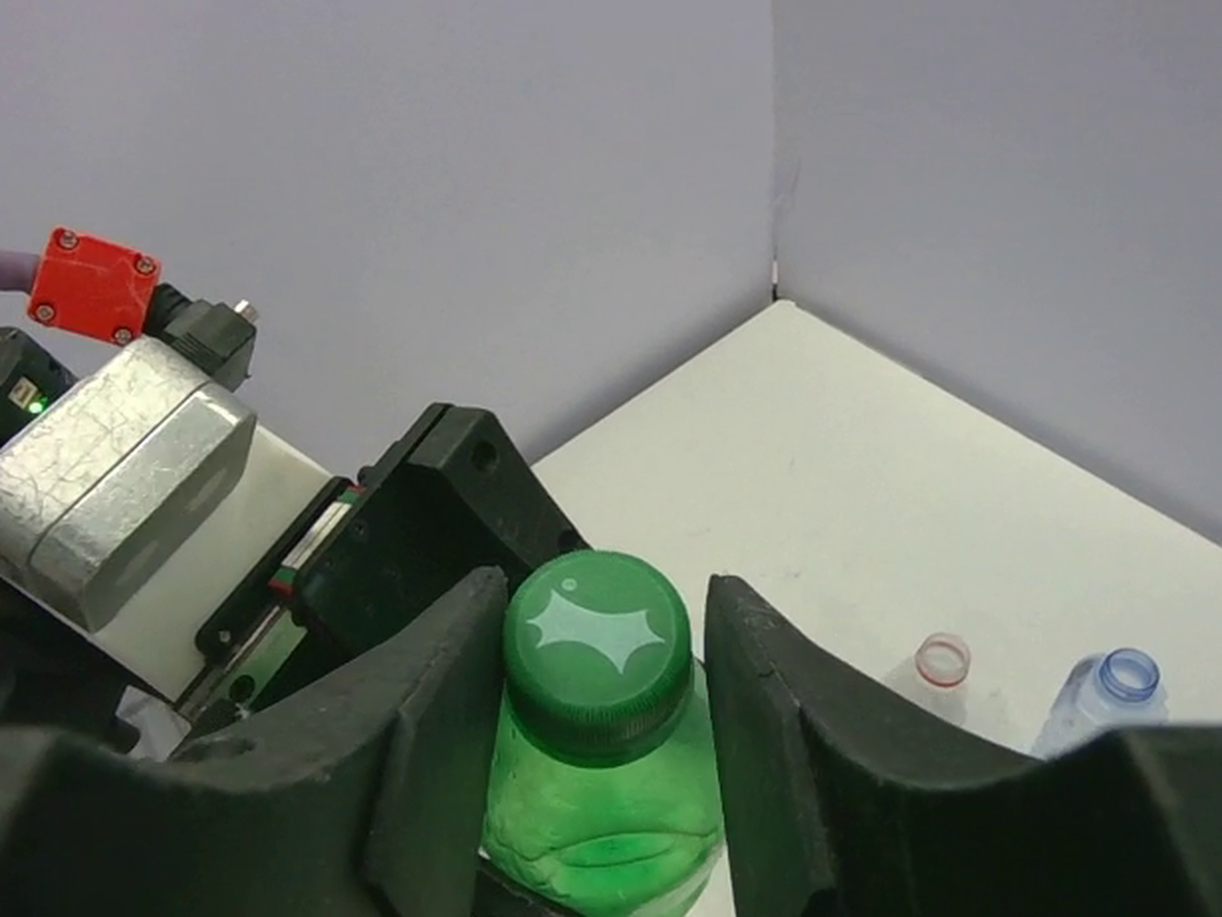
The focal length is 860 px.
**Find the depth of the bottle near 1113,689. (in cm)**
50.6 centimeters

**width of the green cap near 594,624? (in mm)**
28 millimeters

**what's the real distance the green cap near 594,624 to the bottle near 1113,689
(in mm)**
486 millimeters

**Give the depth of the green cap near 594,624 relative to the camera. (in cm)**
13.5 centimeters

